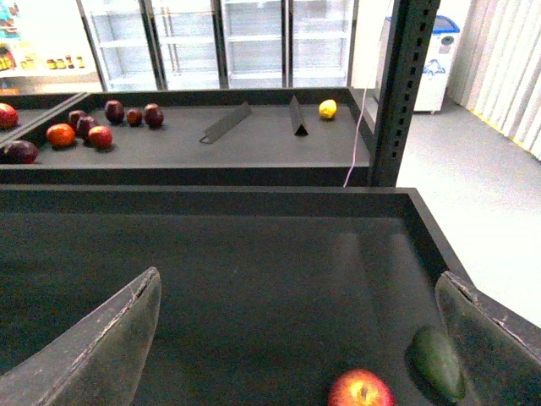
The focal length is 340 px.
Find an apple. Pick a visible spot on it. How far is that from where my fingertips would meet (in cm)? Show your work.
Where the fingertips would meet: pixel (297, 282), depth: about 10.0 cm
Apple: pixel (361, 392), depth: about 40.5 cm
Ahead = object depth - fingertip depth = 40.5 - 10.0 = 30.5 cm
Right of the fingertips: about 10.2 cm
Down from the fingertips: about 20.2 cm
Total distance = sqrt(ahead^2 + right^2 + down^2) = sqrt(30.5^2 + 10.2^2 + 20.2^2) = 38.0 cm
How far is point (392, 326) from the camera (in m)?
0.540
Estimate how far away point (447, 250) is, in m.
0.605
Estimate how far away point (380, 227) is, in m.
0.761
